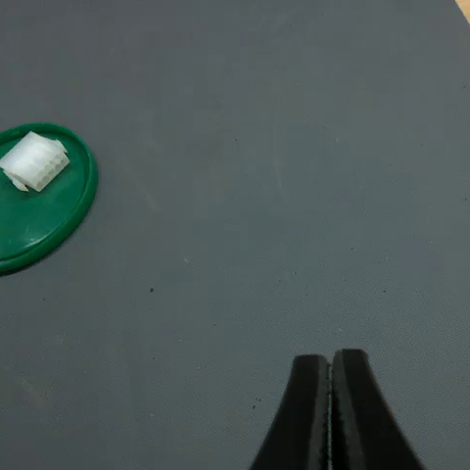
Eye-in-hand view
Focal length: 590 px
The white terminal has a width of 3.0 centimeters.
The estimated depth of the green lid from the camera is 29.4 centimeters.
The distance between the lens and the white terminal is 30.1 centimeters.
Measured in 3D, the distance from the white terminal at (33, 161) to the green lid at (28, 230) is 3.6 centimeters.
